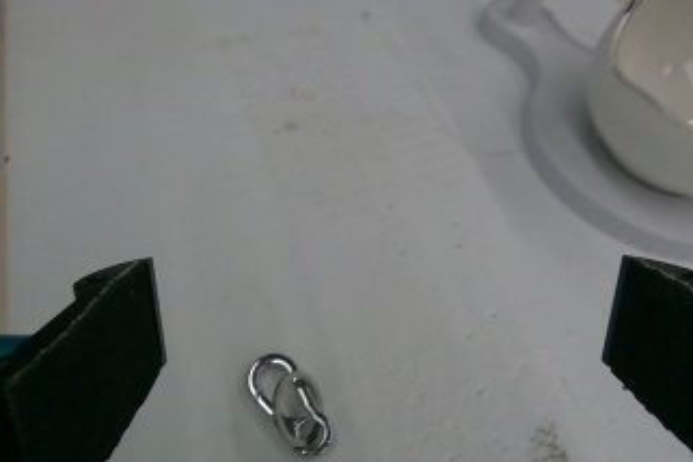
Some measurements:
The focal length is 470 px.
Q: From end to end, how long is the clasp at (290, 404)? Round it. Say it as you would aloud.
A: five centimetres
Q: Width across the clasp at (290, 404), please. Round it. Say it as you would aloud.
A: two centimetres
